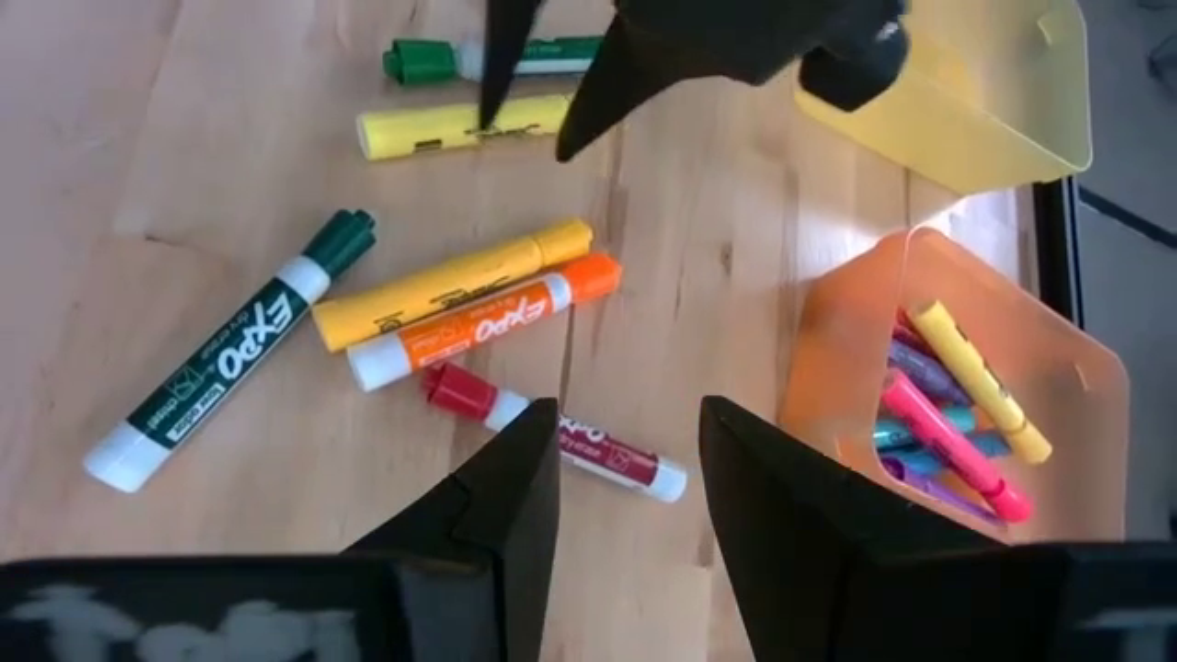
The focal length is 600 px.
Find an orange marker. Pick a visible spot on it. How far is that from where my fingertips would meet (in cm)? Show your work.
Where the fingertips would meet: pixel (643, 428), depth ≈ 10.9 cm
Orange marker: pixel (411, 348), depth ≈ 22.2 cm
Ahead = object depth - fingertip depth = 22.2 - 10.9 = 11.3 cm
Right of the fingertips ≈ -7.5 cm
Down from the fingertips ≈ -1.0 cm
Straight-line distance = sqrt(ahead^2 + right^2 + down^2) = sqrt(11.3^2 + (-7.5)^2 + (-1.0)^2) = 13.6 cm
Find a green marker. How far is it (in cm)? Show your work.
Location: (166, 420)
Edges: (216, 331), (252, 367)
Apparent size = sqrt((252 - 216)^2 + (367 - 331)^2) = 51 px
Real size ≈ 1.7 cm
Depth = focal length * real size / apparent size = 600 * 1.7 / 51 = 20.0 cm
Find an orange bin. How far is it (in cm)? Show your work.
Location: (1063, 377)
Edges: (806, 306), (1125, 466)
Apparent size = sqrt((1125 - 806)^2 + (466 - 306)^2) = 357 px
Real size ≈ 19.4 cm
Depth = focal length * real size / apparent size = 600 * 19.4 / 357 = 32.6 cm
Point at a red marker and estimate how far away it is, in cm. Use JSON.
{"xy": [464, 394], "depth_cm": 23.0}
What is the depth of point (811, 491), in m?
0.072
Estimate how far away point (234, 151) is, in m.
0.225
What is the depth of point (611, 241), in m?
0.288
